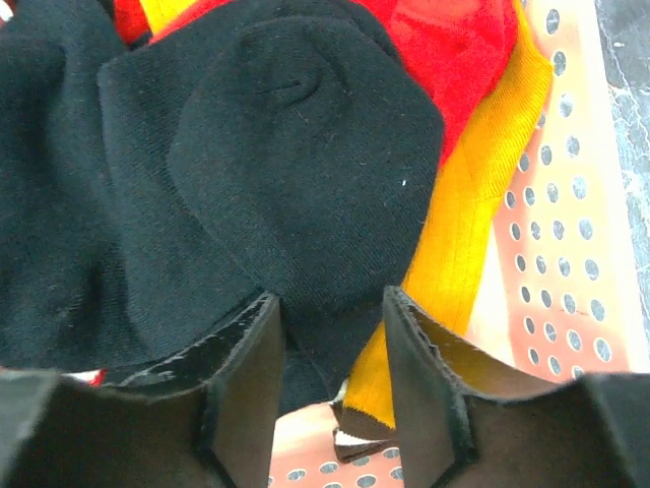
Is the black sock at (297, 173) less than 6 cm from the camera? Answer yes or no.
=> No
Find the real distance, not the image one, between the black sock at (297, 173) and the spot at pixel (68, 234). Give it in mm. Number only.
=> 74
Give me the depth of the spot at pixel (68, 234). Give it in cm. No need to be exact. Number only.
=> 14
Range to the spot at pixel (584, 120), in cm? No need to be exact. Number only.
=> 15
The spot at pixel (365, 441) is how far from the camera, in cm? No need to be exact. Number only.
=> 19
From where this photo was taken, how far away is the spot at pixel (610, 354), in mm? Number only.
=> 152
